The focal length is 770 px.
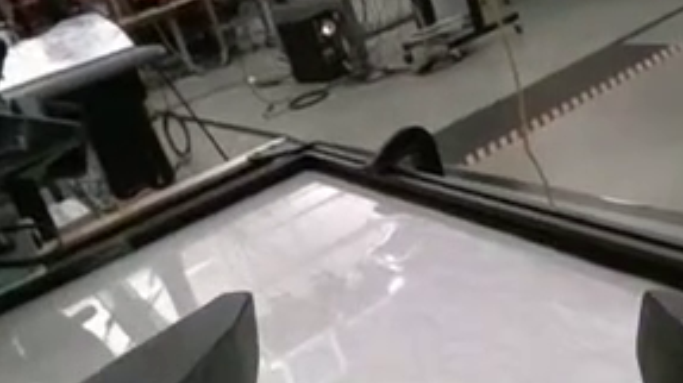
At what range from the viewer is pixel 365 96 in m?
4.506

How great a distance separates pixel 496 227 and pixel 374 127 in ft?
11.072

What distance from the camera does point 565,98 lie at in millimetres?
3604

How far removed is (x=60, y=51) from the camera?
4.081 feet

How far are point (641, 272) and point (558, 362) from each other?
8.9 cm

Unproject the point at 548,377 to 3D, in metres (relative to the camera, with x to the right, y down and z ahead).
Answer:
(0.105, 0.094, 0.382)

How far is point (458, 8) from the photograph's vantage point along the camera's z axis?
16.154ft

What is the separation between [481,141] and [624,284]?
9.904 feet

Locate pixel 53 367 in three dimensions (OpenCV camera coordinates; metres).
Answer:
(-0.213, 0.131, 0.577)

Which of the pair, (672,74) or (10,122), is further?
(672,74)

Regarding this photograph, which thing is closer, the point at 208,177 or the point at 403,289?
the point at 403,289

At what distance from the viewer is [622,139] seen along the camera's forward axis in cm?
301.2

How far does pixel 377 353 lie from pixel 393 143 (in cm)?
32.1

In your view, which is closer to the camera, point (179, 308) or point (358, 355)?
point (358, 355)

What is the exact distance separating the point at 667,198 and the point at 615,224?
7.164 feet

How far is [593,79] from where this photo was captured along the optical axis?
3.734 meters

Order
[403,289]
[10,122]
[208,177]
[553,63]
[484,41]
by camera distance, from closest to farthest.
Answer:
[403,289], [10,122], [208,177], [553,63], [484,41]

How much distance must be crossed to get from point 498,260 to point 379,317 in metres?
0.090

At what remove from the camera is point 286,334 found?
0.506 metres

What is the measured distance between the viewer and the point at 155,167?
3.924ft

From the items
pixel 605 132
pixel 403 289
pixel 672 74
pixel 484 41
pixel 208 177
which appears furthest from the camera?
pixel 484 41

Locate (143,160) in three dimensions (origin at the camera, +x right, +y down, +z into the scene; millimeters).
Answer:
(-300, -47, 1189)

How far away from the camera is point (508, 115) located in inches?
141.13
